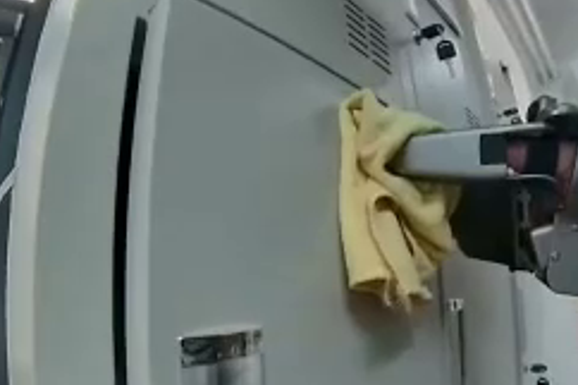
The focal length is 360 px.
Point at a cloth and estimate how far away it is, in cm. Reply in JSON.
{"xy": [383, 202], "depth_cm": 23.2}
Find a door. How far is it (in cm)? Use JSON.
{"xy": [240, 216], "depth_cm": 16.3}
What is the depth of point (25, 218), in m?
0.123
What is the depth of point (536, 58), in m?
5.208
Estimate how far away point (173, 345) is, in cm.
12.6
